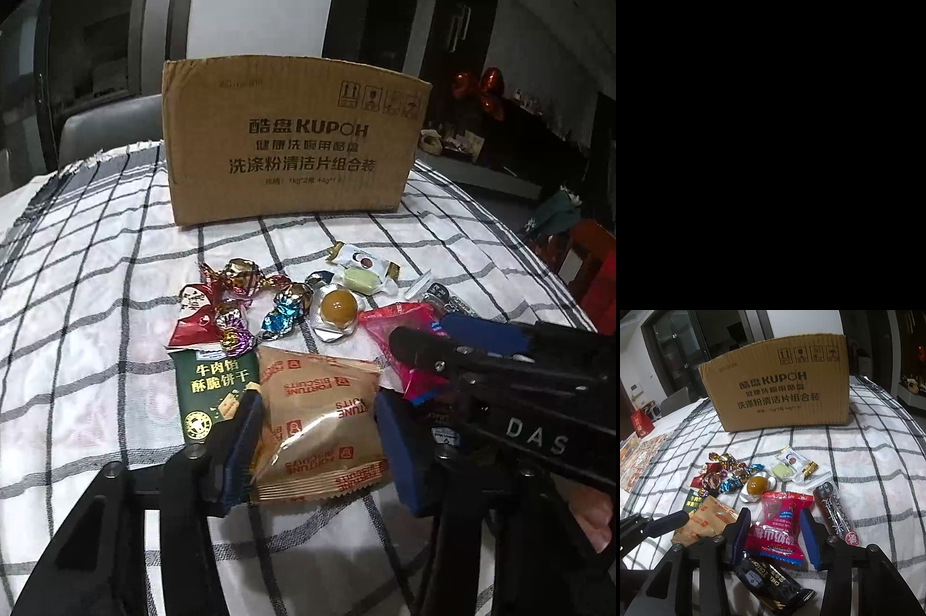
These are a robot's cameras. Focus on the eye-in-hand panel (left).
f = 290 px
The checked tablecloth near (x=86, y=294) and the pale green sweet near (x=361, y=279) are 217 millimeters apart.
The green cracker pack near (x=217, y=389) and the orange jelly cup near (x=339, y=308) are 90 millimeters apart.
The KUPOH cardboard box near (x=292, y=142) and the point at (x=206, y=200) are 87 millimeters apart.
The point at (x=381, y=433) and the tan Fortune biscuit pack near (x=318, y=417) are 25 millimeters apart.
